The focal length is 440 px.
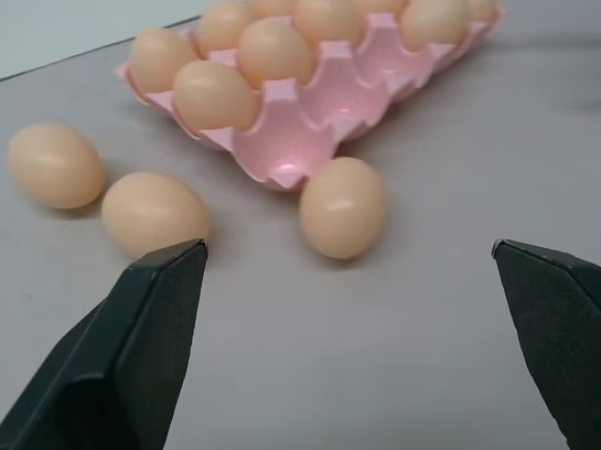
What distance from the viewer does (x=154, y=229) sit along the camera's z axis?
176mm

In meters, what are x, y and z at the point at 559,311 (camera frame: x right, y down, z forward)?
(0.047, 0.016, 0.077)

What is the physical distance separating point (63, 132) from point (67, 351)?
173 millimetres

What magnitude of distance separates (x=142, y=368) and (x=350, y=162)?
140 mm

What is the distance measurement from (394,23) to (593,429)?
251mm

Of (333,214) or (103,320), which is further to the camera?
(333,214)

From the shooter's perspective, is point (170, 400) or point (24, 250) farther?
point (24, 250)

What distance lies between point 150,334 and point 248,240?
145mm

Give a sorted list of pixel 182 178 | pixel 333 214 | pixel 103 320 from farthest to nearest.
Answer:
pixel 182 178 > pixel 333 214 > pixel 103 320

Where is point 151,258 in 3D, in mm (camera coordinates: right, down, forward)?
(-28, 6, 84)

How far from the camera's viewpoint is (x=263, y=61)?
0.747ft

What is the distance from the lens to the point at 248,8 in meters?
0.26

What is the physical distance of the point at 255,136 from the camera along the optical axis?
221mm

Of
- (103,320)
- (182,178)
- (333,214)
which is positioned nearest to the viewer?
(103,320)

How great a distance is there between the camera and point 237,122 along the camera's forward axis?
8.49 inches

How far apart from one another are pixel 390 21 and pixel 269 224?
15.0 cm

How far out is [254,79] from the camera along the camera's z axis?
0.765 feet

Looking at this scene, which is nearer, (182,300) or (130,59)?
(182,300)

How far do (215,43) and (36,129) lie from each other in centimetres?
10.6

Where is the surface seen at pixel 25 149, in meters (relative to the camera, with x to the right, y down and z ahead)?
(-0.124, -0.034, 0.198)

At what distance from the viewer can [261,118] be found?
22.0cm

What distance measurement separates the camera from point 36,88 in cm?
30.1

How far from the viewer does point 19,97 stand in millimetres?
296
